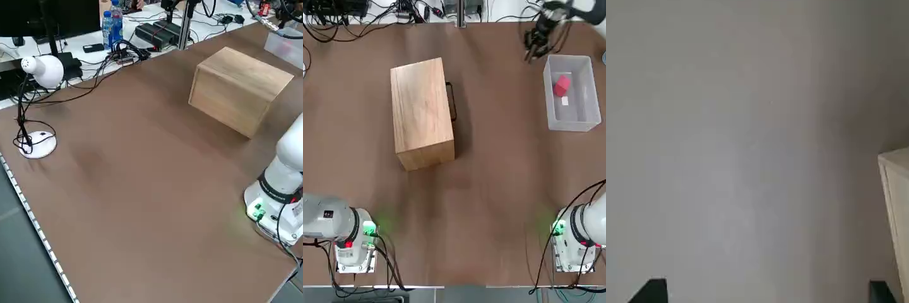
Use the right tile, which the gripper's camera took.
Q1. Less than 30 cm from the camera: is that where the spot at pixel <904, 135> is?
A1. no

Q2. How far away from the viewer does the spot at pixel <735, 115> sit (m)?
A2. approximately 0.559 m

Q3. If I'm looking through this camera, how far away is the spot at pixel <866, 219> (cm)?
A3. approximately 55.5 cm

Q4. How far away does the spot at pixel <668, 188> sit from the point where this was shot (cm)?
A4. approximately 58.4 cm

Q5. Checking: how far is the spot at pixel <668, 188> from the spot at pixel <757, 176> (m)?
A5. approximately 0.151 m

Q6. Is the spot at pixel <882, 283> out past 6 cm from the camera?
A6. yes

